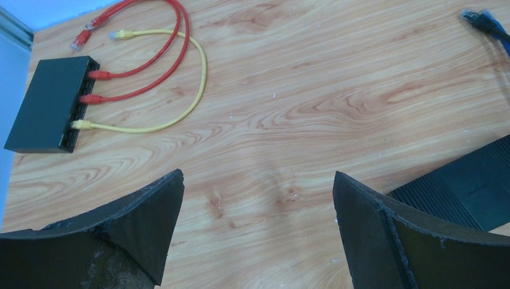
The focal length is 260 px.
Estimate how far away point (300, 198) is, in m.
0.29
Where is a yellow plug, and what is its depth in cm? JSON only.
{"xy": [122, 34], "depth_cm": 43.5}
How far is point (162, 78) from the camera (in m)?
0.39
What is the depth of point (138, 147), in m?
0.36
